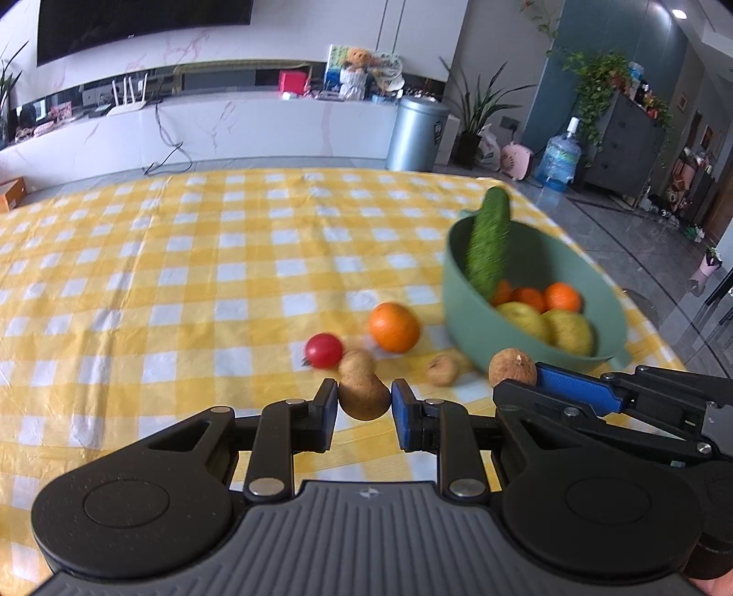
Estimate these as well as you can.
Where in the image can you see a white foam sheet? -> not in the image
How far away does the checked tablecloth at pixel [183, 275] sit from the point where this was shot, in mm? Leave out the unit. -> 311
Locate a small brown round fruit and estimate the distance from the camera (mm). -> [364, 401], 137 mm
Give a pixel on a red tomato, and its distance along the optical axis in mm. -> [324, 350], 256 mm
